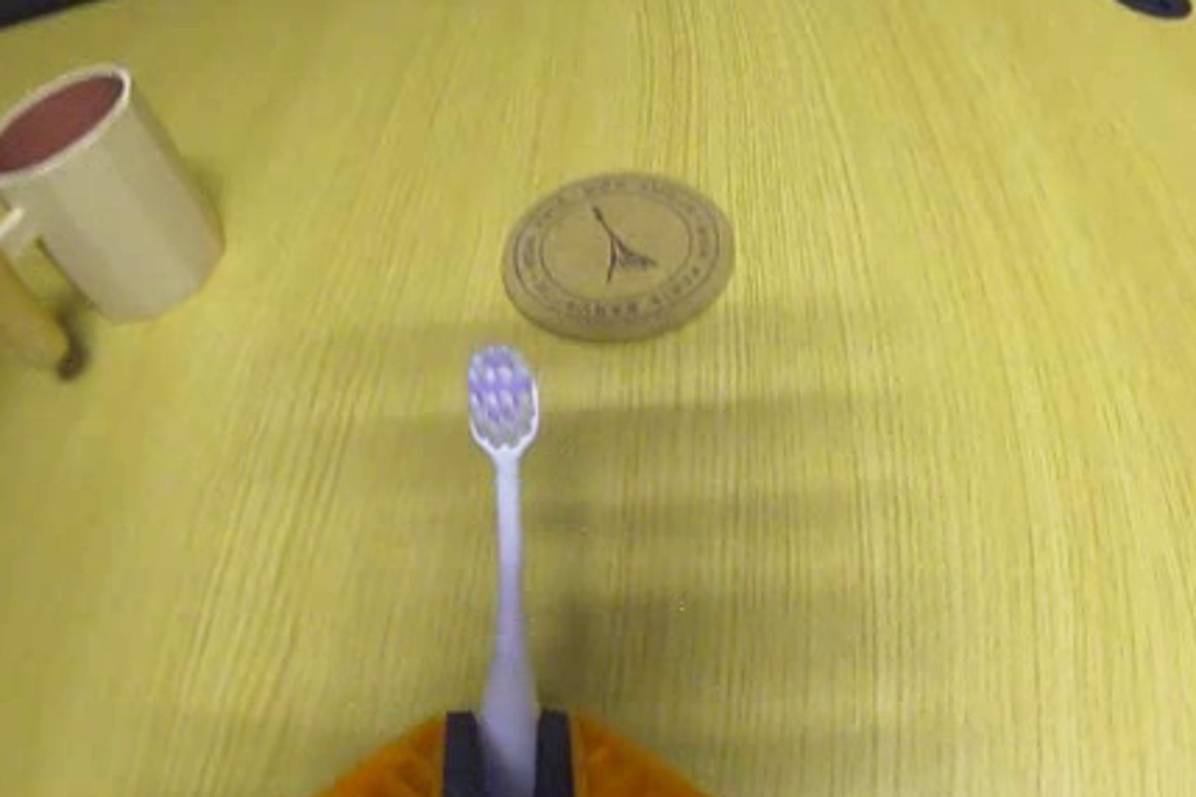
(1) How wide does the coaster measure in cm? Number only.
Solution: 8.9
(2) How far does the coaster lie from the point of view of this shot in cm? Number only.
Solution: 34.5
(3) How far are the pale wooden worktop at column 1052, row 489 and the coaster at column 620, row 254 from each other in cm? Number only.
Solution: 18.9
